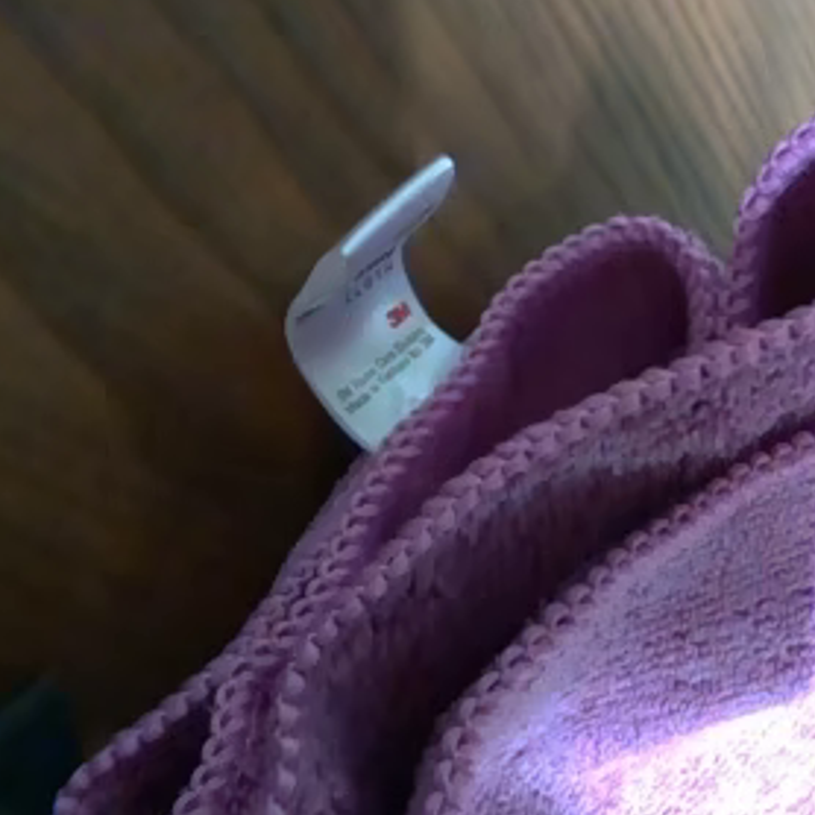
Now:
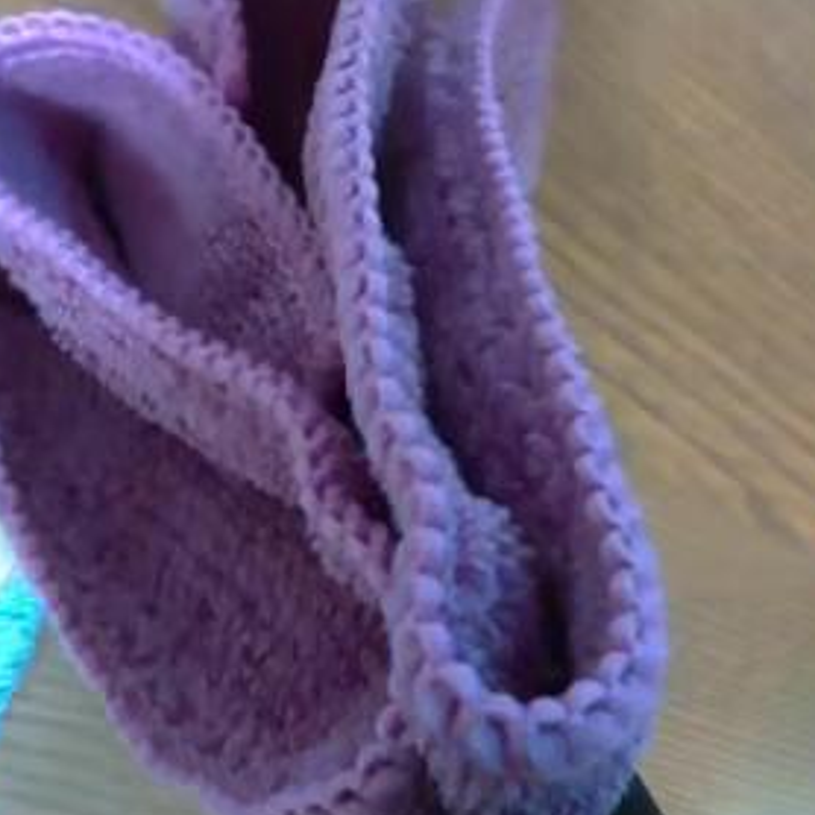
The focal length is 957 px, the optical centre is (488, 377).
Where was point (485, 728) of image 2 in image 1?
moved
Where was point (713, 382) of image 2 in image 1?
hidden
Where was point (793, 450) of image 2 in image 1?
hidden
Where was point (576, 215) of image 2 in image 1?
out of view
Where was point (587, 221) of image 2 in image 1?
out of view
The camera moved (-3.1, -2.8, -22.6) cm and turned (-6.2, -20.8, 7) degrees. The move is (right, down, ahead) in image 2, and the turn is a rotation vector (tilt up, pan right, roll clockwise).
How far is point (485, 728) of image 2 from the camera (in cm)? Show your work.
Same point in image 1: it moved, so can't triangulate
Estimated depth ≈ 6.3 cm
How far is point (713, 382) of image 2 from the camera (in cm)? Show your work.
Same point in image 1: hidden, so can't triangulate
Estimated depth ≈ 36.0 cm
